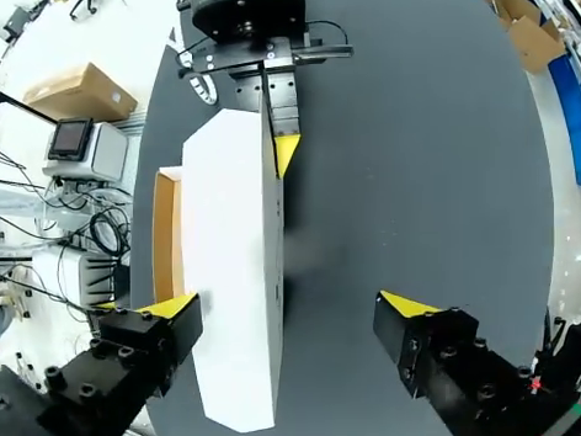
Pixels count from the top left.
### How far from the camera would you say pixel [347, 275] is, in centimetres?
approx. 29.9 cm

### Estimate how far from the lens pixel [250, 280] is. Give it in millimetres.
approx. 127 mm

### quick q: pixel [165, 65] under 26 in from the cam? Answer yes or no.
yes

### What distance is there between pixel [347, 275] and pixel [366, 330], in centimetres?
approx. 7.8 cm

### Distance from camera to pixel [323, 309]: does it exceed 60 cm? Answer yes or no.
no

